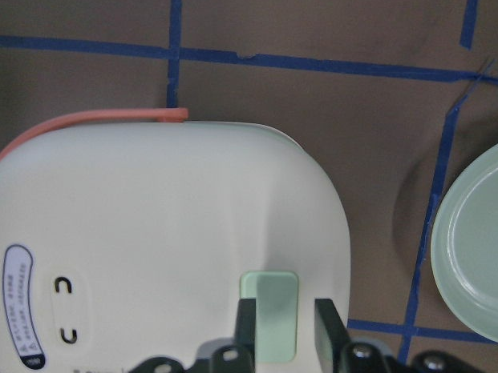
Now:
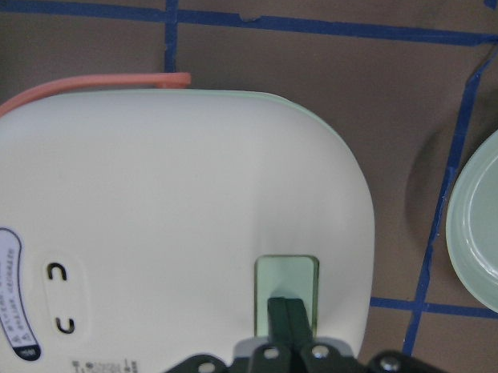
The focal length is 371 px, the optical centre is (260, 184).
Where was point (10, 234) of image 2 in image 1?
[23, 250]
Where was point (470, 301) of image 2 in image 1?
[458, 325]
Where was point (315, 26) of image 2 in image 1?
[305, 64]
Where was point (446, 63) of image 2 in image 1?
[426, 98]
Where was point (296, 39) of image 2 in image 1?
[288, 75]
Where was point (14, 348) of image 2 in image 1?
[21, 357]
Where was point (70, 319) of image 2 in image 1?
[73, 330]
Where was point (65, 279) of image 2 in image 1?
[70, 292]
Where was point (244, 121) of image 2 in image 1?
[236, 150]
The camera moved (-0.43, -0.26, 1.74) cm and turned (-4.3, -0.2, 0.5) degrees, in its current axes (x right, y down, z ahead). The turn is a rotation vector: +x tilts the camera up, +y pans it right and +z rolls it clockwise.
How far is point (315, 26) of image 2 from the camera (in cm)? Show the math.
Same point in image 1: (305, 64)
Lens distortion: small
Without the rotation = (305, 64) rotated by (4.3, 0.2, -0.5) degrees = (306, 32)
Parallax in x = 306 - 315 = -9 px, too small to triangulate
Depth by eye: about 29.1 cm
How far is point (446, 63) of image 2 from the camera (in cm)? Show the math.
Same point in image 1: (426, 98)
Lens distortion: small
Without the rotation = (426, 98) rotated by (4.3, 0.2, -0.5) degrees = (430, 66)
Parallax in x = 430 - 446 = -16 px
Pixels from centre = 430 - 260 = 170 px
Depth = (focal length * move right - pixels from centre * move ahead) / parallax = (371 * (-0.43) - 170 * 1.74) / (-16) = (-159.53 - 295.8) / (-16) = -455.33 / (-16) = 28.5 cm
